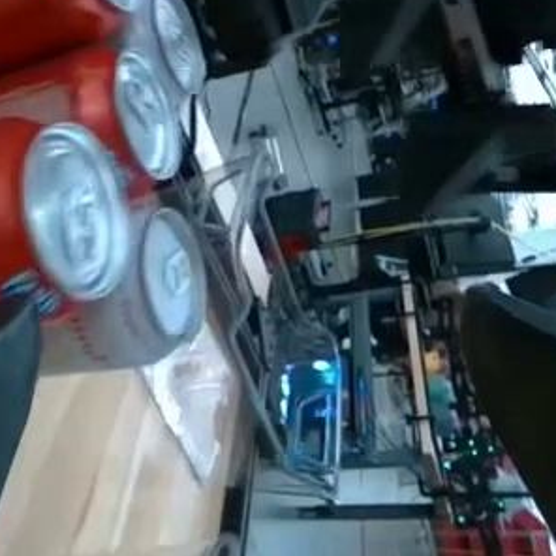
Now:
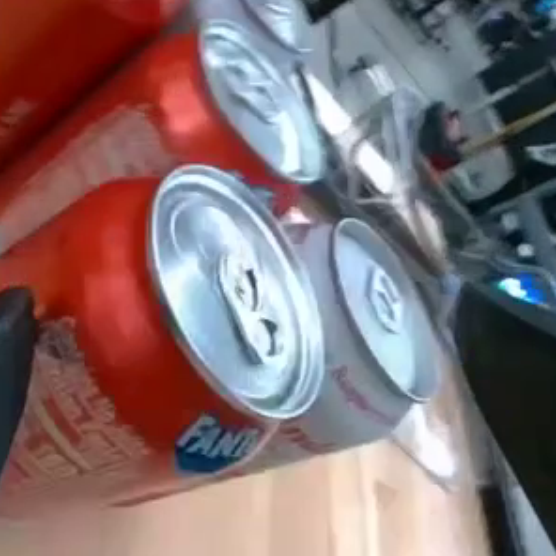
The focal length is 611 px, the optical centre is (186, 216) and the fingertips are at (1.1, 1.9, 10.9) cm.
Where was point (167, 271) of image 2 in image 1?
[32, 186]
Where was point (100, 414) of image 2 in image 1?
out of view
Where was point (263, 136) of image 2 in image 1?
[142, 139]
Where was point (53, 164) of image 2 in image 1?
out of view
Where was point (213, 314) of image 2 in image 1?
[54, 221]
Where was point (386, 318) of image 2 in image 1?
[172, 284]
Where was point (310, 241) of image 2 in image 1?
[142, 218]
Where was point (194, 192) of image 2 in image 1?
[68, 143]
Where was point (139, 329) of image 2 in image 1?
[2, 212]
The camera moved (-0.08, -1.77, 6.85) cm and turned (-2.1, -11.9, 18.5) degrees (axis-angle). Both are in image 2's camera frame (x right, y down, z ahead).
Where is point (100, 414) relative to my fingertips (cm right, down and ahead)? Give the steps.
Same point in image 1: out of view, so can't triangulate
Depth by eye ≈ 10.8 cm
Right of the camera = (x - centre x) · depth / focal length = (100 - 186) · 10.8 / 611 = -1.5 cm
Down from the camera = (y - centre y) · depth / focal length = (414 - 216) · 10.8 / 611 = 3.5 cm
Offset = (right, down, depth) - fingertips = (-1.5, 3.5, 10.8) - (1.1, 1.9, 10.9) = (-2.6, 1.6, -0.1) cm
Between the fingers? maybe
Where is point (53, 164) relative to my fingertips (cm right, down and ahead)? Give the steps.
Same point in image 1: out of view, so can't triangulate
Depth by eye ≈ 18.7 cm
Right of the camera = (x - centre x) · depth / focal length = (53 - 186) · 18.7 / 611 = -4.1 cm
Down from the camera = (y - centre y) · depth / focal length = (164 - 216) · 18.7 / 611 = -1.6 cm
Offset = (right, down, depth) - fingertips = (-4.1, -1.6, 18.7) - (1.1, 1.9, 10.9) = (-5.2, -3.5, 7.8) cm
Between the fingers? no
